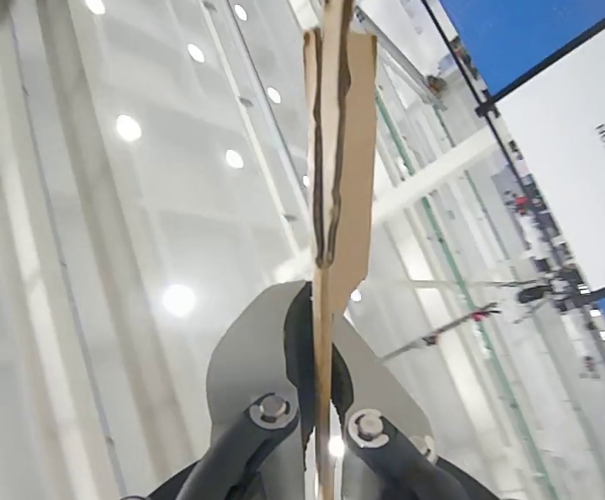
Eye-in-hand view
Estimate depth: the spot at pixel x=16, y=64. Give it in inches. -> ~208.6 inches.
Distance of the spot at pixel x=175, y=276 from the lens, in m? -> ~5.746 metres.
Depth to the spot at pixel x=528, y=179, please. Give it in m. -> ~2.731 metres.
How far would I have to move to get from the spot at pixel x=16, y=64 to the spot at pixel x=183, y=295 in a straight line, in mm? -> ~3460 millimetres.
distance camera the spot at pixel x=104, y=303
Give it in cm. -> ~550.0 centimetres.
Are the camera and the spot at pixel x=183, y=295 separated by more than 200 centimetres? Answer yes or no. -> Yes.
